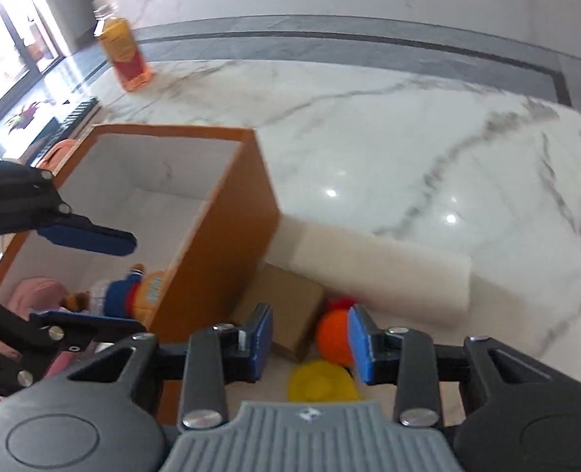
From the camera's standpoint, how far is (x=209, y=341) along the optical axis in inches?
3.58

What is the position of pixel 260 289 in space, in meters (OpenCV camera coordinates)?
(-0.022, 0.040, 0.276)

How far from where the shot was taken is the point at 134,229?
394 millimetres

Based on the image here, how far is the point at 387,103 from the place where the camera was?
0.445m

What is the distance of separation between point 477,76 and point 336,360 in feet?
4.101

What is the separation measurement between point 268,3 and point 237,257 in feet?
5.812

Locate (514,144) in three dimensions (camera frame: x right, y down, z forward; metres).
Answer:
(0.263, -0.107, 0.368)

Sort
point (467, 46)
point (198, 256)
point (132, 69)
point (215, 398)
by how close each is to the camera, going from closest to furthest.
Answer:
point (215, 398) < point (198, 256) < point (132, 69) < point (467, 46)

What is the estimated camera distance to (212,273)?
250 millimetres

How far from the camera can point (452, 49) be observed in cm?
122.6

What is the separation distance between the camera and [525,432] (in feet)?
0.148

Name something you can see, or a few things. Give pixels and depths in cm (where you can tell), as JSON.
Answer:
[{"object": "glossy marble table", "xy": [416, 150], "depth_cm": 39.0}, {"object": "orange bin", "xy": [219, 238], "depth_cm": 25.1}, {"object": "orange knitted ball", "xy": [334, 335], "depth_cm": 24.4}, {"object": "brown cardboard box", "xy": [287, 311], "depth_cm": 26.2}, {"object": "juice bottle", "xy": [123, 51], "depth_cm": 55.2}, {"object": "yellow toy", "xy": [322, 381]}]

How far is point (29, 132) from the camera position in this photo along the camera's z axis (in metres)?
0.548

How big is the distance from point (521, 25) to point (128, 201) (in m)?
1.610

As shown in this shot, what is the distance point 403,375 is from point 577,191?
0.386 m

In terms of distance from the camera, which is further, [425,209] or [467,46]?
[467,46]

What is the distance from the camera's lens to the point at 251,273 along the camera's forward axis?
0.988ft

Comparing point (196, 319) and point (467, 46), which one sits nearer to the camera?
point (196, 319)
